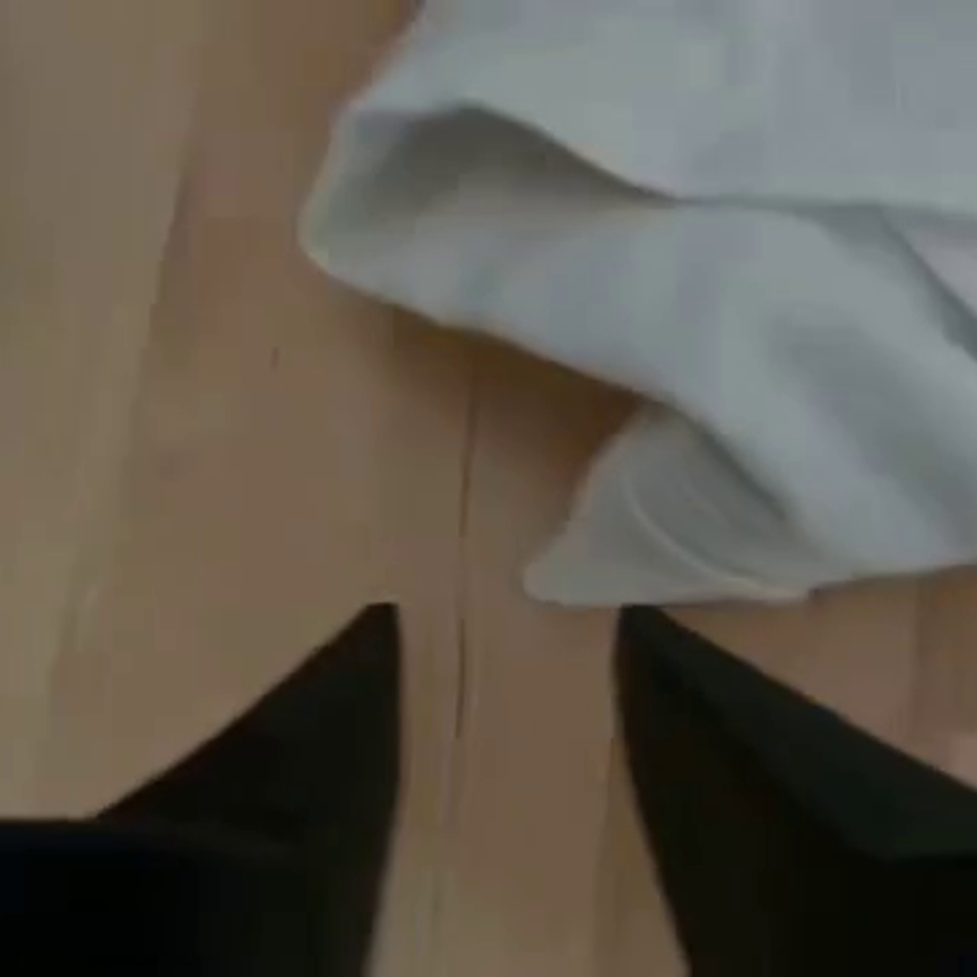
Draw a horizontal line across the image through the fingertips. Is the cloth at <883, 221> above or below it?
above
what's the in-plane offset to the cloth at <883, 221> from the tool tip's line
right 5.0 cm and up 4.9 cm
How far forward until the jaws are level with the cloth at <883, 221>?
2.3 cm
